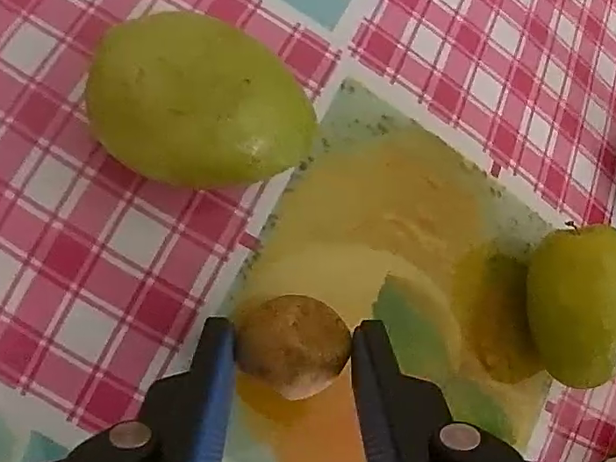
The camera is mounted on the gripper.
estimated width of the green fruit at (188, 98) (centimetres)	3.6
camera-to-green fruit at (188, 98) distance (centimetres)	10.4
